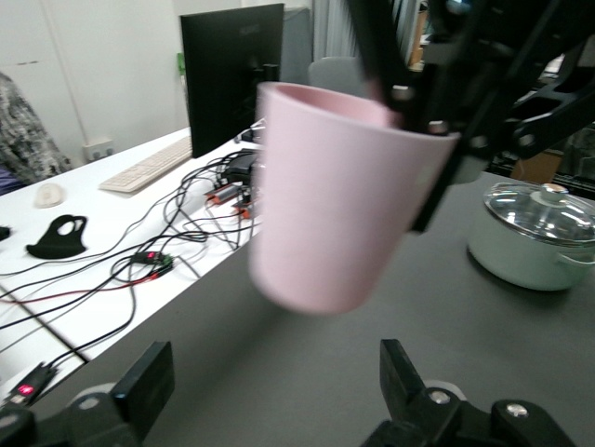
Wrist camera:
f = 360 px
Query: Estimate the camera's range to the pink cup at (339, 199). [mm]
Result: Approx. 148 millimeters.
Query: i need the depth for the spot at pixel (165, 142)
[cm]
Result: Approx. 135.0 centimeters.
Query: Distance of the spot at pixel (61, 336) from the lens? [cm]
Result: Approx. 63.6 centimeters.
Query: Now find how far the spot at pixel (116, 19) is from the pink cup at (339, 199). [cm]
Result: Approx. 251.8 centimeters.
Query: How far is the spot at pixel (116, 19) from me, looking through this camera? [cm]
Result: Approx. 207.8 centimeters.
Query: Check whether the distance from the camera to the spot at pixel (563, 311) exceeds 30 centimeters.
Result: Yep.
